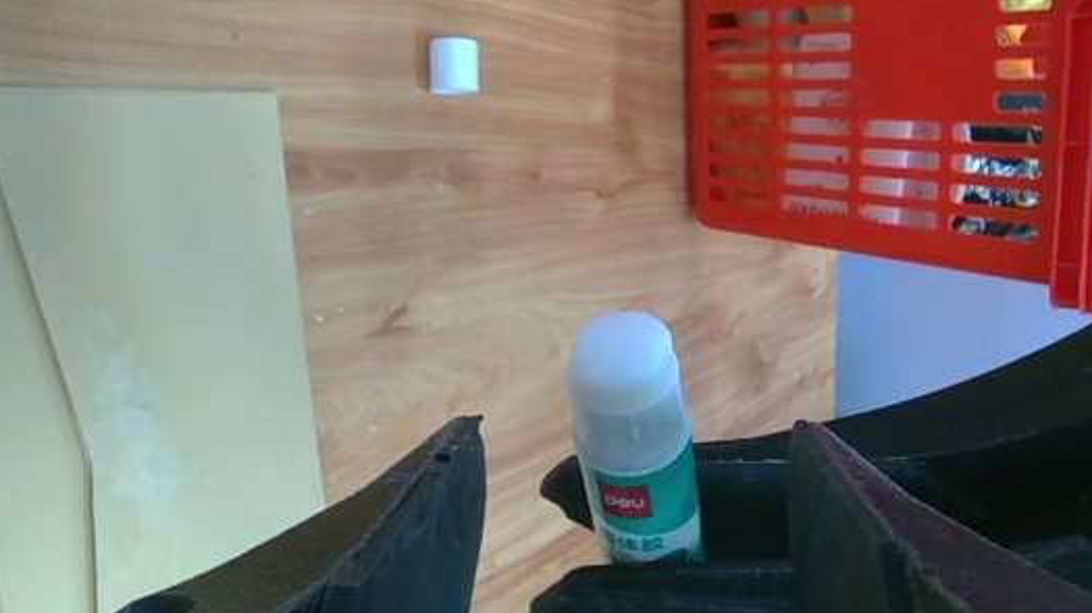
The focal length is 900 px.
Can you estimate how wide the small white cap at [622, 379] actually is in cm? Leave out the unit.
1.6
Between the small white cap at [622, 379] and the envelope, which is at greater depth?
envelope
